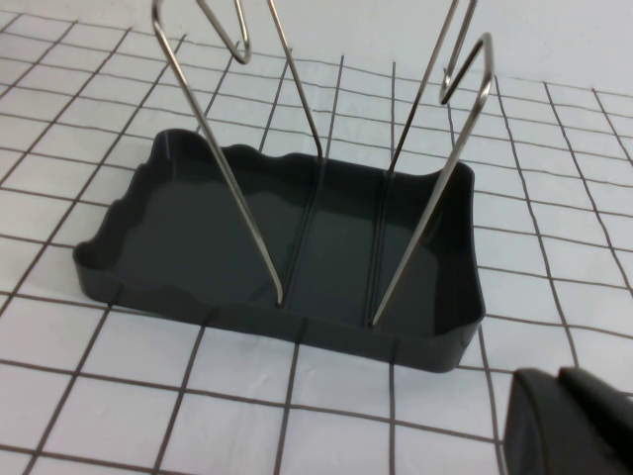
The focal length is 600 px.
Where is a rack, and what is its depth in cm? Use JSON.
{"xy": [198, 238], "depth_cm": 37.9}
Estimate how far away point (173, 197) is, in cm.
40.3
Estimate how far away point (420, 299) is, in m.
0.367
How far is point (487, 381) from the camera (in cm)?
33.1
